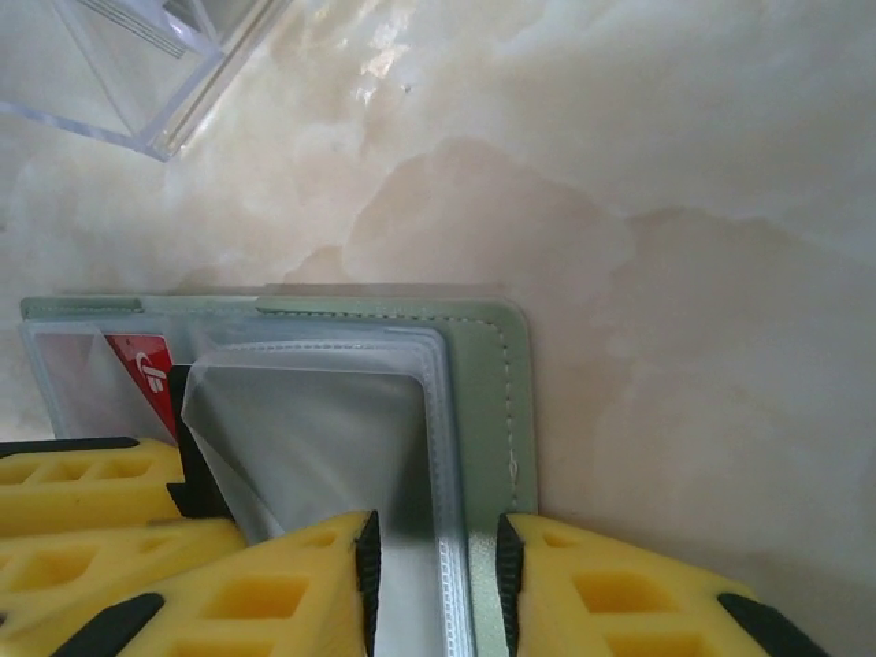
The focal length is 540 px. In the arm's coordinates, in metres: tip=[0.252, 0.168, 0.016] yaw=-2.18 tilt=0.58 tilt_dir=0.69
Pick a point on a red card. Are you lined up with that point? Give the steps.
Red card: pixel (144, 355)
Going straight down, the gripper lands at: (455, 523)
Offset right in the image ≈ -0.089 m
Offset up in the image ≈ 0.016 m
Image right, in the arm's axes = (cos(yaw), sin(yaw)) = (cos(-2.18), sin(-2.18)) = (-0.572, -0.820)
Image up, in the arm's axes = (-sin(yaw), cos(yaw)) = (0.820, -0.572)
Move = offset right · image right + offset up · image up = -0.089 · (-0.572, -0.820) + 0.016 · (0.820, -0.572) = (0.064, 0.064) m
New position = tip + move = (0.252, 0.168) + (0.064, 0.064) = (0.316, 0.232) m
Distance to move = √(0.064² + 0.064²) = 0.091 m
Lined up (within 0.02 m)? 0.091 ≥ 0.02, so no
